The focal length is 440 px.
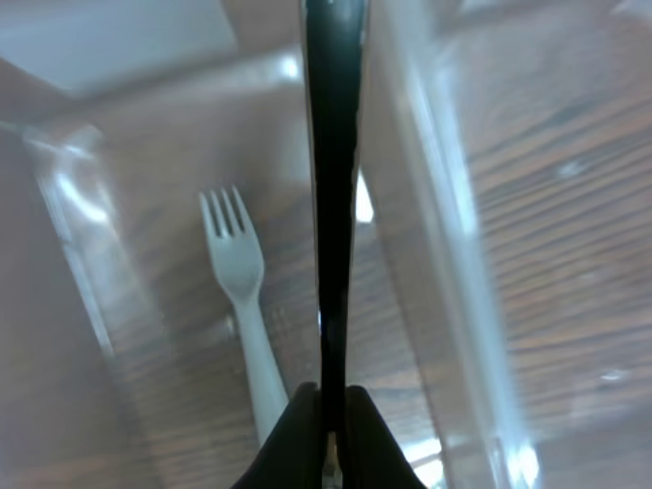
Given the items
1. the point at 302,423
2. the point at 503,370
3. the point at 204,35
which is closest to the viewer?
the point at 302,423

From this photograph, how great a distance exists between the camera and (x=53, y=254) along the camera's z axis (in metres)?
0.237

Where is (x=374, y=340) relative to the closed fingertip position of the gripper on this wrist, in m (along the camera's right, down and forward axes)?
(0.026, 0.019, 0.149)

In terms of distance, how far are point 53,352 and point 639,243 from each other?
1.081 ft

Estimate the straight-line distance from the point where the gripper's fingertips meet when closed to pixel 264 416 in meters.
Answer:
0.169

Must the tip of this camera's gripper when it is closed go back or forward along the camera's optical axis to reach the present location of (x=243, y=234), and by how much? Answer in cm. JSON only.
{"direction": "forward", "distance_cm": 14.2}

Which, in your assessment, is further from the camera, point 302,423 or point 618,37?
point 618,37

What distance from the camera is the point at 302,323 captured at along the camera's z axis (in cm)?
24.3

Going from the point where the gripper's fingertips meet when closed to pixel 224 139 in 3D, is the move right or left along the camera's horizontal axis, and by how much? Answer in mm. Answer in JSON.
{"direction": "left", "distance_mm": 54}

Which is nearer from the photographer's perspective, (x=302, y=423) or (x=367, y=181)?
(x=302, y=423)

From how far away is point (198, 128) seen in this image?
231mm

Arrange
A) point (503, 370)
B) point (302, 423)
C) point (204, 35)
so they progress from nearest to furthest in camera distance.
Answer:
point (302, 423), point (204, 35), point (503, 370)

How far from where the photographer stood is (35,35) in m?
0.225

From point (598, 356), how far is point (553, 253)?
0.067 meters

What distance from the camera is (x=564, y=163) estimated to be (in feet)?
0.773

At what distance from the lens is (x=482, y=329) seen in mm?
244

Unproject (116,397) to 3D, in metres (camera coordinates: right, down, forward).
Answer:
(-0.116, 0.085, 0.245)

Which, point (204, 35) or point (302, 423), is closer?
point (302, 423)

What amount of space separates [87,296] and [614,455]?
0.314 metres

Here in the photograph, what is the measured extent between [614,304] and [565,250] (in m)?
0.044

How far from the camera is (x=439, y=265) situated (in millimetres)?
240

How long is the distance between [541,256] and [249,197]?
0.163 metres

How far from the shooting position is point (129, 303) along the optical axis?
0.240m

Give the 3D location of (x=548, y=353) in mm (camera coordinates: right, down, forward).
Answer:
(126, 62, 246)

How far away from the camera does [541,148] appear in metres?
0.234

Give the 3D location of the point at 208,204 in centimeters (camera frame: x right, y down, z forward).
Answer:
(-6.2, -2.1, 23.5)
